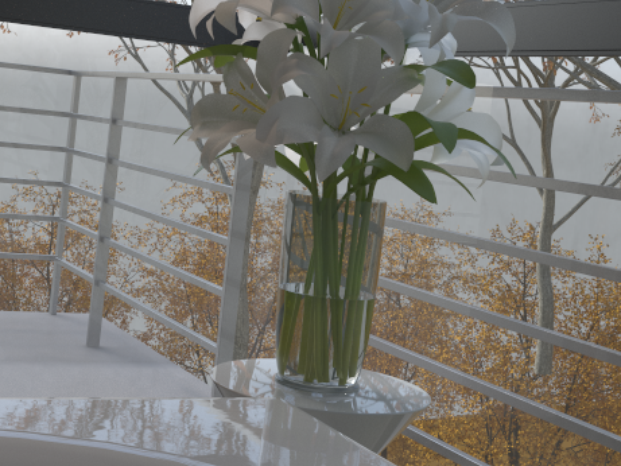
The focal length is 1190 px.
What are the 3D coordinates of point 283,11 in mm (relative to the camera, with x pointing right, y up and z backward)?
(-33, 275, -1469)

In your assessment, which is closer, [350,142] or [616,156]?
[350,142]

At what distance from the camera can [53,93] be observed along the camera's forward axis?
5102 millimetres

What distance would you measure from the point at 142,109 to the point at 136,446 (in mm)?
4203

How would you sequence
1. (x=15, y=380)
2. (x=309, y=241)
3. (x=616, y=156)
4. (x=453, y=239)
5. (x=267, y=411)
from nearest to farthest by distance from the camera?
(x=267, y=411) → (x=309, y=241) → (x=616, y=156) → (x=453, y=239) → (x=15, y=380)

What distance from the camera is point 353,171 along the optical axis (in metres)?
1.58

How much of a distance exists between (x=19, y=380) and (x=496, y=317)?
10.4ft

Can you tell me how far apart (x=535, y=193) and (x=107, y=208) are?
15.8 ft

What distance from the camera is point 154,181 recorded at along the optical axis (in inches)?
210

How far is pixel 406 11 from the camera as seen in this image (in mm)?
1533

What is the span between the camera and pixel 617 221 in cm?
379

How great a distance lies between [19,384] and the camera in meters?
7.54

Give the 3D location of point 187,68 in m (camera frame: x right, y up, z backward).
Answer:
(-0.55, 0.74, -5.29)

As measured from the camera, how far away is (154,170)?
824cm

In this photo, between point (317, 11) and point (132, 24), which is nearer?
point (317, 11)

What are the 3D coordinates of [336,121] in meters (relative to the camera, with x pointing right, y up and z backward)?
(0.03, 0.15, -1.57)

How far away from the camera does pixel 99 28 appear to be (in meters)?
2.65

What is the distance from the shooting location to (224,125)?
61.5 inches

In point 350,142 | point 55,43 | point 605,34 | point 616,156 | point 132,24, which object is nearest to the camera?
point 350,142

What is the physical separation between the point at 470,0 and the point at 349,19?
6.3 inches

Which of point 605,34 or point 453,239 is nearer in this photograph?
point 605,34

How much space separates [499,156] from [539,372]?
3129 cm

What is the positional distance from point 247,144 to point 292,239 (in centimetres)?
18
